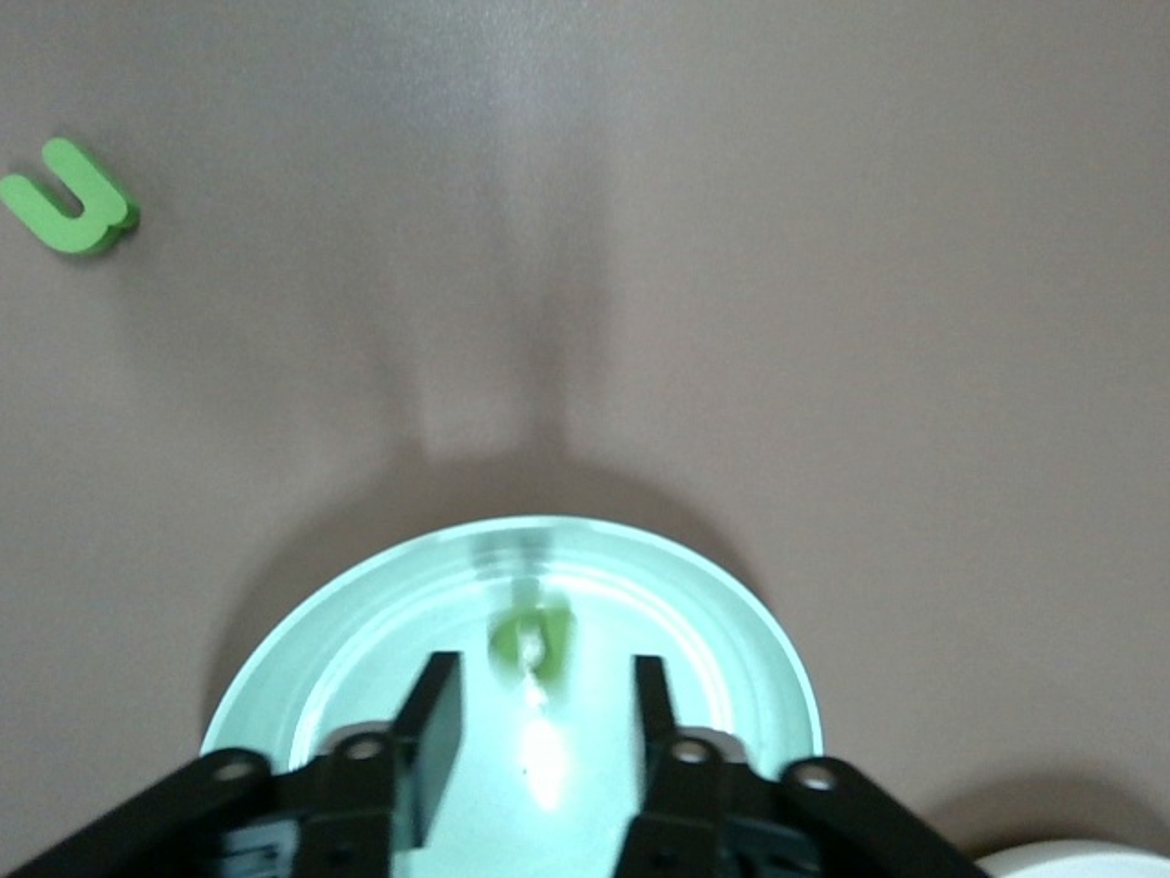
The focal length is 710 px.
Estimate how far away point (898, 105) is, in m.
0.23
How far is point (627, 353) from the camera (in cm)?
22.6
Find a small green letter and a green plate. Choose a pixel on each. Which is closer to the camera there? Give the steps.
Small green letter: pixel (106, 214), depth: about 18.4 cm
Green plate: pixel (551, 602), depth: about 23.3 cm
Depths: 18.4 < 23.3
Closer: small green letter
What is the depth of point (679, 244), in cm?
22.2
